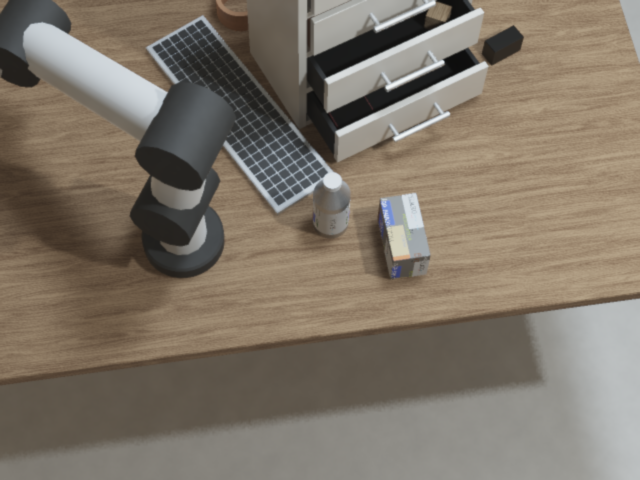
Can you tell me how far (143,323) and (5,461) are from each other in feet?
3.19

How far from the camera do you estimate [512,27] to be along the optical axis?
2.24 m

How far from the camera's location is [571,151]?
2.18 m

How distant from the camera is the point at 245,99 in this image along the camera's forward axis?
7.212 feet

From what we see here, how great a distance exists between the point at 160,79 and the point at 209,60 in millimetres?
99

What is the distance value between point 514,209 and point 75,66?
81.1 cm

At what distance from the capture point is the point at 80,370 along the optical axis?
1989 millimetres

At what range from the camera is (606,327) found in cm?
296.8

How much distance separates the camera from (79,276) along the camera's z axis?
80.91 inches

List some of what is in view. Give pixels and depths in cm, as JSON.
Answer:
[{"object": "bottle", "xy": [331, 206], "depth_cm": 199.3}]

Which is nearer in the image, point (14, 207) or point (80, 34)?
point (14, 207)

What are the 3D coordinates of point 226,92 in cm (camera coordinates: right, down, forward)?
(-17.3, -27.4, 220.5)

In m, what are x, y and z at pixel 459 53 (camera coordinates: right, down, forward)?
(0.258, -0.345, 2.196)

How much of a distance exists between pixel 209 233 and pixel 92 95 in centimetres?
36.5

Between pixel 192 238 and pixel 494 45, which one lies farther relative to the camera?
pixel 494 45

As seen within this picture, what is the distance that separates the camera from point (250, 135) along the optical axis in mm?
2164

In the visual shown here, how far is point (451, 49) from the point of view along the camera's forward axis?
6.891 feet

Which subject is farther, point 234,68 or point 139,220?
point 234,68
